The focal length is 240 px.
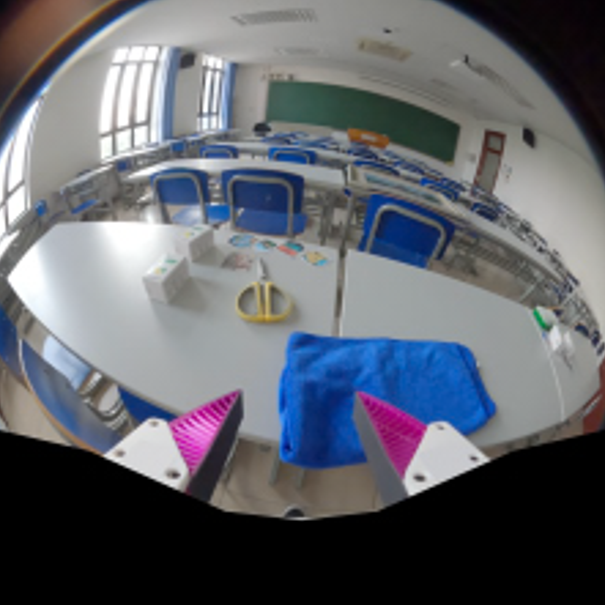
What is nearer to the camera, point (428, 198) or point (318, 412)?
point (318, 412)

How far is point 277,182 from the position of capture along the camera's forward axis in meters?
0.911

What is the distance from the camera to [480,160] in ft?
14.025

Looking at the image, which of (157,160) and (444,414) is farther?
(157,160)

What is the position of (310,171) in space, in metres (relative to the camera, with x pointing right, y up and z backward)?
(0.042, 0.670, -1.093)

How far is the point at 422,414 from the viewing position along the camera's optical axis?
0.235 meters

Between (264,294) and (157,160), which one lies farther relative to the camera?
(157,160)

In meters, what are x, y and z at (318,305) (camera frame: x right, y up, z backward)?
(0.025, -0.004, -0.371)

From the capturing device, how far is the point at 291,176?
0.888 metres

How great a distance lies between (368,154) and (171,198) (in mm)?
2218

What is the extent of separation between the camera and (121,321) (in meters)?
0.288

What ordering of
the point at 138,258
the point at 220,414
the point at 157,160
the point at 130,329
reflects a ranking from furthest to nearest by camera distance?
the point at 157,160, the point at 138,258, the point at 130,329, the point at 220,414

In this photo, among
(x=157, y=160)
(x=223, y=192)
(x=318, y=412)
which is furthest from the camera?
(x=157, y=160)

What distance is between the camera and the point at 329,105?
4.684 meters

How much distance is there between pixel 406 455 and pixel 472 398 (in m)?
0.263

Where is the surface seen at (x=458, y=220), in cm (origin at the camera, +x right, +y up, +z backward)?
(74.3, 39.1, -91.2)

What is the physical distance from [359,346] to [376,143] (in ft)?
19.048

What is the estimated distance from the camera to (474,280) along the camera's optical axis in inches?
81.52

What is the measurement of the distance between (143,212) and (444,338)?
3330mm

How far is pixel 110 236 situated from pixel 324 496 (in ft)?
3.790

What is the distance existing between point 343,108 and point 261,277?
267.17 inches

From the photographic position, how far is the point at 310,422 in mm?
211

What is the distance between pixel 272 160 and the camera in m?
1.720
